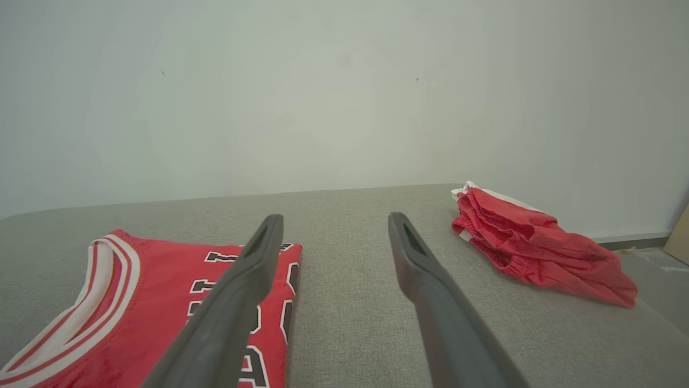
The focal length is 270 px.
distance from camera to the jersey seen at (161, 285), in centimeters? 23.6 centimeters
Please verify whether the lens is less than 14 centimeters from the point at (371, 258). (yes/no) no
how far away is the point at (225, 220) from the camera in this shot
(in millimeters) 408 millimeters
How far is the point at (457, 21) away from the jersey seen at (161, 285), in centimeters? 70.6 centimeters
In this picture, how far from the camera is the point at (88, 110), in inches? 23.3 inches
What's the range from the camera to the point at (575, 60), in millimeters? 600 millimeters
